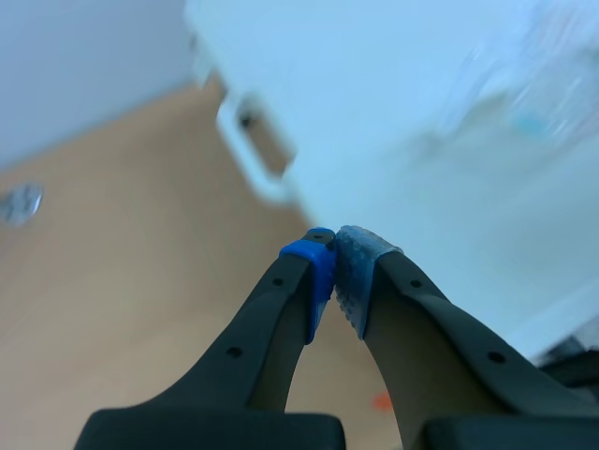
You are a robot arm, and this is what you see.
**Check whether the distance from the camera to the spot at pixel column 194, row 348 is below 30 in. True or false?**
true

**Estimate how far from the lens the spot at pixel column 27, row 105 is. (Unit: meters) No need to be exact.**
approximately 0.60 m

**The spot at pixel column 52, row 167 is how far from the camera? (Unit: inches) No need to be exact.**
approximately 26 in

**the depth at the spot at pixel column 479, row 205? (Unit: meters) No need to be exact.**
approximately 0.29 m

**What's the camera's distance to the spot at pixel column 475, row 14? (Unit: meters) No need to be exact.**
approximately 0.41 m

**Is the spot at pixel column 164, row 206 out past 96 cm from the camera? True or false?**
false

